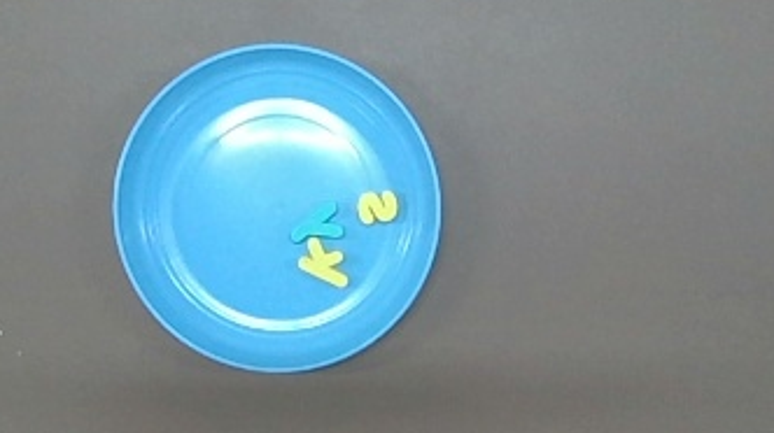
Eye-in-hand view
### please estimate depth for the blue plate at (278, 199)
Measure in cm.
56.0

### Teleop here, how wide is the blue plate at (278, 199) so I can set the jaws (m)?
0.196

